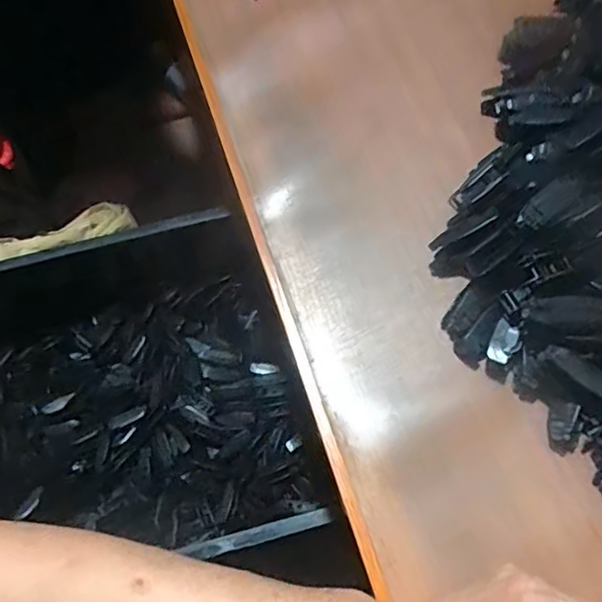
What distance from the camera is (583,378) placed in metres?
0.333

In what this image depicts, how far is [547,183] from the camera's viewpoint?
36.8 centimetres

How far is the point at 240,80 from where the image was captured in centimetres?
48.1

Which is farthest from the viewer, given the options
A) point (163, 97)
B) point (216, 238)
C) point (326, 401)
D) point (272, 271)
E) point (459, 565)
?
point (163, 97)

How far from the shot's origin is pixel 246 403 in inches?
31.19

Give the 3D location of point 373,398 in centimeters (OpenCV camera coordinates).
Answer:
(4.6, 6.2, 36.8)

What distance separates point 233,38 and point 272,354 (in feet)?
1.418

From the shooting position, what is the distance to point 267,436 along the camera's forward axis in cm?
76.5

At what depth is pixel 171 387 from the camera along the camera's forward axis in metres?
0.805

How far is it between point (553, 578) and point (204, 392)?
0.558 metres

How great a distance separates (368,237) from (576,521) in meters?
0.221

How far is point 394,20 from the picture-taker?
20.15 inches

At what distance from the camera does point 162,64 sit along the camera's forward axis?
3.859 ft

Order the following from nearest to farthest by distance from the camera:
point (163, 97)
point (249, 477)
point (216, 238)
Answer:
point (249, 477) < point (216, 238) < point (163, 97)

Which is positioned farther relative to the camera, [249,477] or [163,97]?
[163,97]

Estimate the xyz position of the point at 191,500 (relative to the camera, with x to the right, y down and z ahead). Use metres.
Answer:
(-0.140, 0.256, 0.741)

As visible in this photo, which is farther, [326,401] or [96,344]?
[96,344]

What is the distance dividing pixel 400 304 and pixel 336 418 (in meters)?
0.089

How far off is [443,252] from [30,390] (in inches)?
27.96

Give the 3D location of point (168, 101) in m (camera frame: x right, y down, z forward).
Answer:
(-0.287, -0.434, 1.260)

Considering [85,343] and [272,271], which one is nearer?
[272,271]

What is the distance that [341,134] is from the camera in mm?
452

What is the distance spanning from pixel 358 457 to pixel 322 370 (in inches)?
2.30
